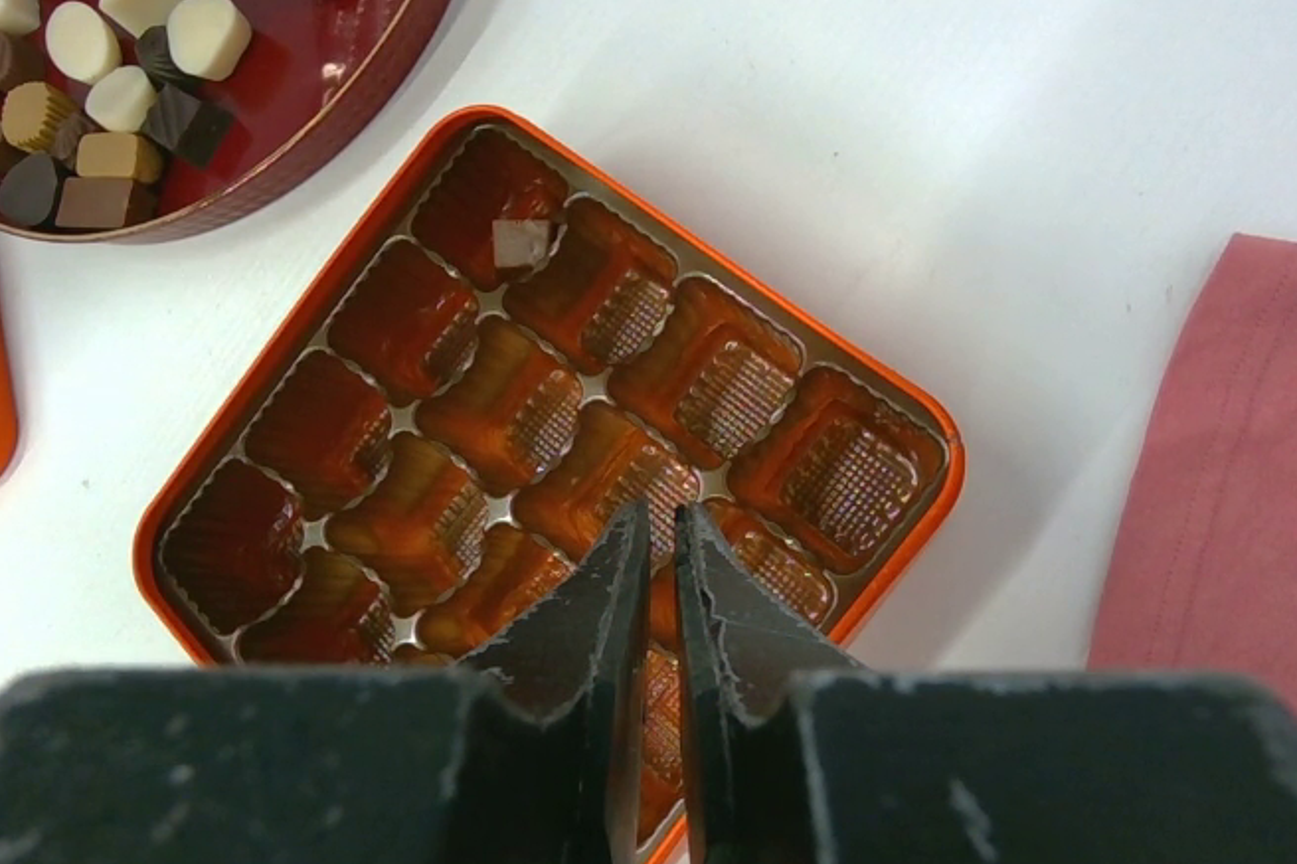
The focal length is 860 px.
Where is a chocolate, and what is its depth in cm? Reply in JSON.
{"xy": [186, 123], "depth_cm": 33.7}
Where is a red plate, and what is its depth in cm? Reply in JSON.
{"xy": [343, 38], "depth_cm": 33.9}
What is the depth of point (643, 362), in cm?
26.9
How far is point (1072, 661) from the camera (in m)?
0.234
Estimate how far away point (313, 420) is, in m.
0.269
